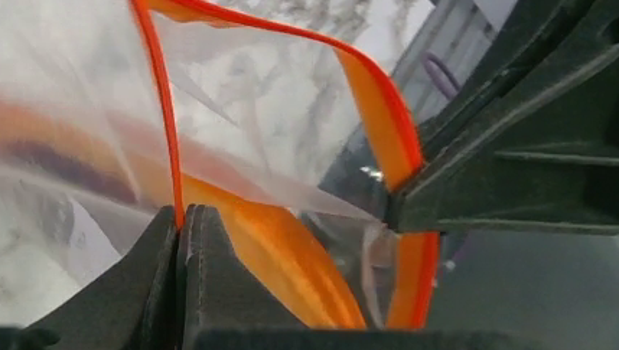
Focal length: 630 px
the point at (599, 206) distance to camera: 21.4 cm.
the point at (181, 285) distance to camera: 10.1 cm.
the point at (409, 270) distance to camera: 20.9 cm.
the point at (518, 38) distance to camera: 20.3 cm.
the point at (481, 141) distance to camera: 18.6 cm.
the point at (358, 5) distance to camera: 64.0 cm.
